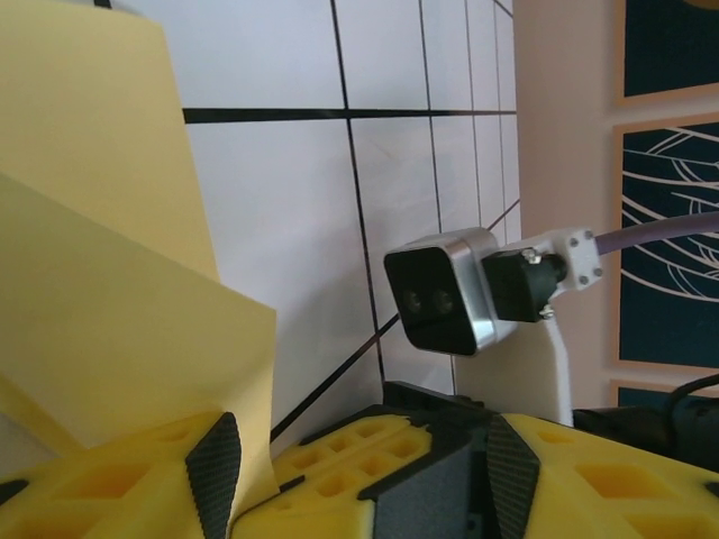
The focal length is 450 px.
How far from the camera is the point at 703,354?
0.561 m

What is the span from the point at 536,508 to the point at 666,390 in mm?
664

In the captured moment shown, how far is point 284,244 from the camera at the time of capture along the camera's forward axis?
0.150 m

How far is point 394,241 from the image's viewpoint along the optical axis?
22.6 cm

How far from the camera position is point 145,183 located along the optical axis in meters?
0.104

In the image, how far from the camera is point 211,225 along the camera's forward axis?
0.122m

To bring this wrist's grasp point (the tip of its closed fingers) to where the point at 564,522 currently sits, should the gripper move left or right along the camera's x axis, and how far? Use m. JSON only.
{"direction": "right", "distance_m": 0.028}

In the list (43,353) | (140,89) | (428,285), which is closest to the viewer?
(43,353)

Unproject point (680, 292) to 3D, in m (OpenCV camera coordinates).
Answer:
(0.405, 0.026, 0.552)

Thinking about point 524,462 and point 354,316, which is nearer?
point 524,462

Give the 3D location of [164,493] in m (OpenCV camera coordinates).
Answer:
(-0.027, 0.031, 0.062)

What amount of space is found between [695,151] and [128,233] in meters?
0.608

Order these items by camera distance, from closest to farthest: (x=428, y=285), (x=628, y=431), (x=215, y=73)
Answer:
(x=215, y=73)
(x=428, y=285)
(x=628, y=431)

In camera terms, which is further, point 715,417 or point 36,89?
point 715,417

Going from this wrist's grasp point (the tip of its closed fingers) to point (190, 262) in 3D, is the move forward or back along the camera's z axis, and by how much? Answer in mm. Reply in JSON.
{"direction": "forward", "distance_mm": 22}

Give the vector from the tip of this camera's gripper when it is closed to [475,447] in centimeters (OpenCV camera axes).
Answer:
(3.4, 1.8, 3.8)

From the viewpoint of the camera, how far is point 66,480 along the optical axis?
0.064m

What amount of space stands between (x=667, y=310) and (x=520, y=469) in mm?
612

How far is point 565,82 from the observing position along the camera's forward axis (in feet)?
1.747

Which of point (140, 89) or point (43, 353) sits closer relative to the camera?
point (43, 353)

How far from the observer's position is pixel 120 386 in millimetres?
79

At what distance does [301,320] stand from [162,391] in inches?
3.04

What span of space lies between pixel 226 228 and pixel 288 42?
0.231 feet

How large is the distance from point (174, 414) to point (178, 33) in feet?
0.303

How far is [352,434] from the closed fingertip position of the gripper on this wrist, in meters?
0.063

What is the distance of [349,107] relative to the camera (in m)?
0.186

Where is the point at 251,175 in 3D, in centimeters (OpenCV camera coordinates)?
(-3.2, -2.9, 13.5)
